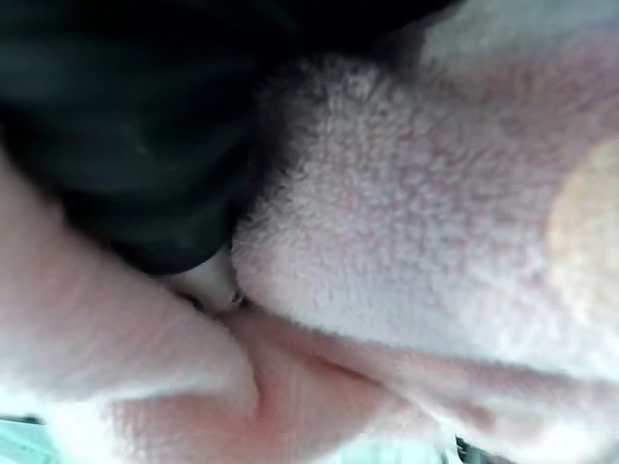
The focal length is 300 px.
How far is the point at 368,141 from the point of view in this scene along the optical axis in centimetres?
8.2

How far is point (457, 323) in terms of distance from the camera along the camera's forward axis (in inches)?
3.21

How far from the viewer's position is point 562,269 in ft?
0.221

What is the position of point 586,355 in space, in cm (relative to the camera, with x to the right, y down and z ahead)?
(6.9, 2.6, 7.1)

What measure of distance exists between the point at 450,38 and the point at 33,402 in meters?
0.136

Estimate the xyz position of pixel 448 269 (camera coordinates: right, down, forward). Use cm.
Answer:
(4.0, 0.6, 7.8)

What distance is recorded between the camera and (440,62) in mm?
80

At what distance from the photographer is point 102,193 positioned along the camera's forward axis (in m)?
0.069

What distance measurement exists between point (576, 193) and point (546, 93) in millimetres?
24

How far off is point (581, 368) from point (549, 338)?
12 millimetres

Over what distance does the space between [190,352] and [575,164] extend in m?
0.100

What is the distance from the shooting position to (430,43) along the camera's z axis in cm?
8.1

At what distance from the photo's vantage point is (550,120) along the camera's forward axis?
6.9 cm

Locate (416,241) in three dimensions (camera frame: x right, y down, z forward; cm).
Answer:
(3.2, -0.1, 8.0)

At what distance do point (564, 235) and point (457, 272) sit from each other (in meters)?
0.023

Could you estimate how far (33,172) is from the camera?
6.3cm

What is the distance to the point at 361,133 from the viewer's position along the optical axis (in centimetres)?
8.3
